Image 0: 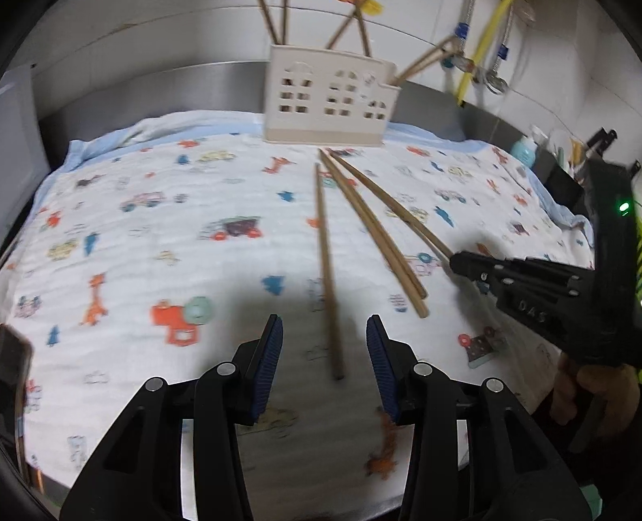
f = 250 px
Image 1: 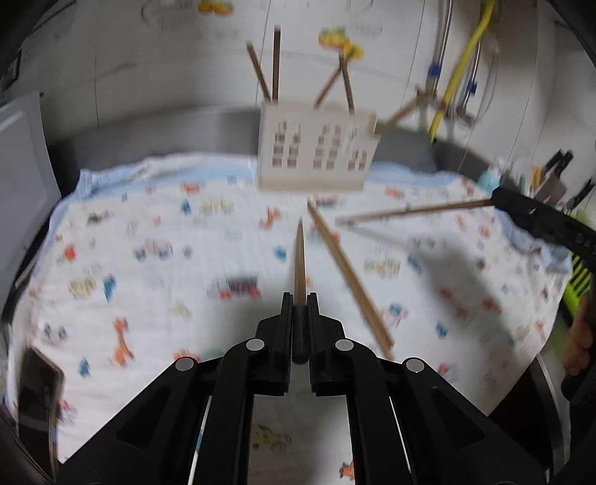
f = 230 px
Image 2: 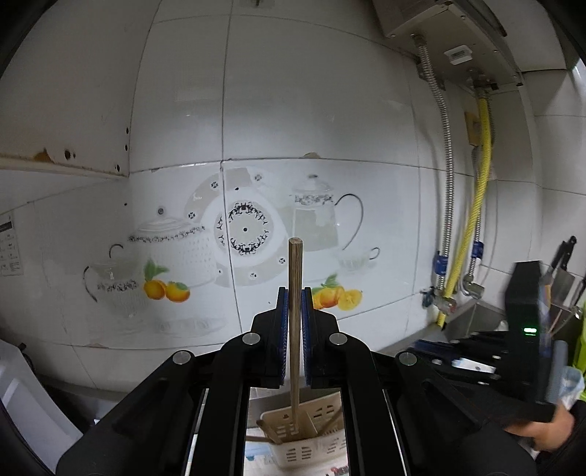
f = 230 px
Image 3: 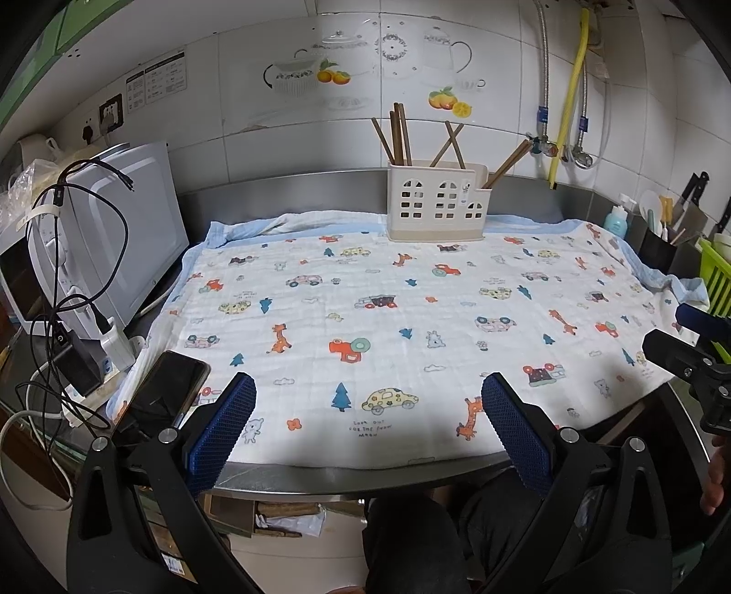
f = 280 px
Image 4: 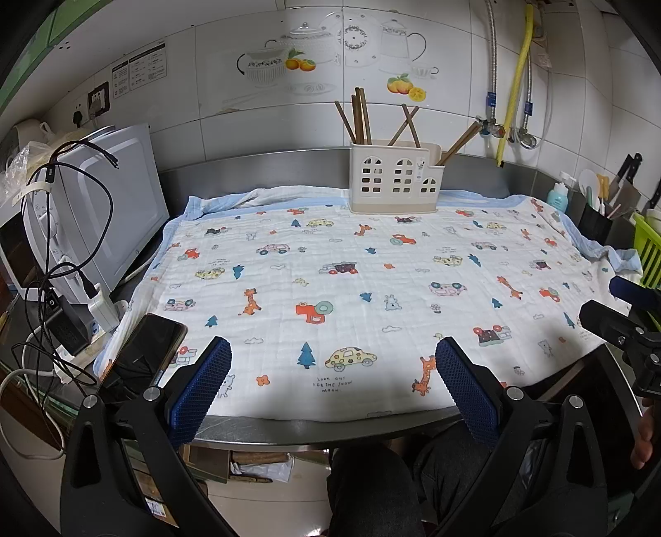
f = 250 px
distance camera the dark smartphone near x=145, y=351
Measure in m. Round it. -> 0.23 m
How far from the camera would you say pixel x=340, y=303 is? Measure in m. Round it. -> 0.31 m
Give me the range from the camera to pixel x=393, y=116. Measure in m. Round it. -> 0.51 m
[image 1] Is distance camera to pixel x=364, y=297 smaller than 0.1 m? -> no
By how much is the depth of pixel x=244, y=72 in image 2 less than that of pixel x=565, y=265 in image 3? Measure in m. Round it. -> 0.21 m
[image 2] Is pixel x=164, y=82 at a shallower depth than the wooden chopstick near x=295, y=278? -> no
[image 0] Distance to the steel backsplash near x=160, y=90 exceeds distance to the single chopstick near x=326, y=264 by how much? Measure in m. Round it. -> 0.08 m
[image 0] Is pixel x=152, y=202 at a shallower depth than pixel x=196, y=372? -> no
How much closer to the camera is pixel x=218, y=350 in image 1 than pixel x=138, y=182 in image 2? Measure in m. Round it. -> 0.05 m
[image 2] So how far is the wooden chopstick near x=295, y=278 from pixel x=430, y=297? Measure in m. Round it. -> 0.43 m
